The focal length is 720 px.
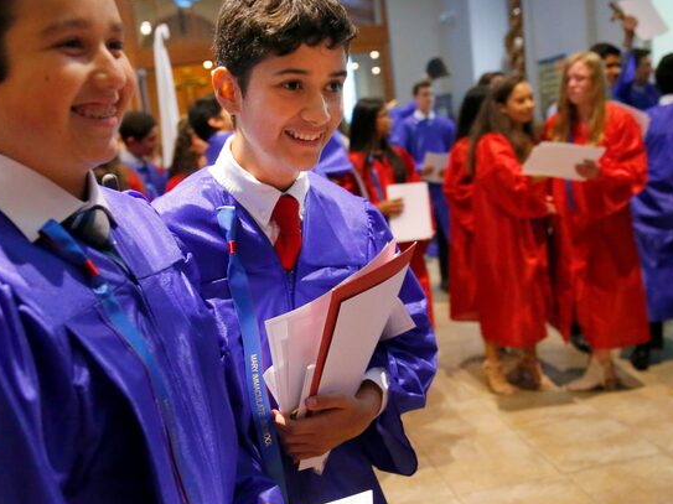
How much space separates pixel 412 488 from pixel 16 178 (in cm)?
264

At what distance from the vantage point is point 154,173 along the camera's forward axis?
15.4 ft

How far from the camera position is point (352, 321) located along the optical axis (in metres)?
1.03

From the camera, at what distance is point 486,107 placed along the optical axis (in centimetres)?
396

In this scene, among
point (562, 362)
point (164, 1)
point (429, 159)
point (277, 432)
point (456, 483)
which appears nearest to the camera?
point (277, 432)

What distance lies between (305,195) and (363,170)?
106 inches

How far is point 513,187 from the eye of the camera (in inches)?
149

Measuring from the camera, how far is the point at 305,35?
1.18m

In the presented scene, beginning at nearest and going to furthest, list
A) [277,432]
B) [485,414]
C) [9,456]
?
[9,456]
[277,432]
[485,414]

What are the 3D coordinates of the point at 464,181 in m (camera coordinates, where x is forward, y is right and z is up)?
(4.50, 0.77, 0.43)

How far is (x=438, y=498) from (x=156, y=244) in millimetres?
2348

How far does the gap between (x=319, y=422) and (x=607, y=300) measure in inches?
124

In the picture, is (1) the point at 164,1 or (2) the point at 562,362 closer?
(2) the point at 562,362

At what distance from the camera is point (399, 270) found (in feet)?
3.39

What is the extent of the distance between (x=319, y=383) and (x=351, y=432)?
0.42ft

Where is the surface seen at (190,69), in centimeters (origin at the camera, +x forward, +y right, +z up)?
(1002, -204, 254)

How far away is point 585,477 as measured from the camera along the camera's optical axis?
2.99 metres

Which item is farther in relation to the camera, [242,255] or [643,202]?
[643,202]

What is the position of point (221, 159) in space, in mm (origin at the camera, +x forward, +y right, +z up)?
(1326, -214, 171)

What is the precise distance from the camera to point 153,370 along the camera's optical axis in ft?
2.45

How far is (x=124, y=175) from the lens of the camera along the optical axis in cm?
294

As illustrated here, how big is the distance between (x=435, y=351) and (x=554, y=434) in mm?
2327

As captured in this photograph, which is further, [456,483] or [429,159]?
[429,159]
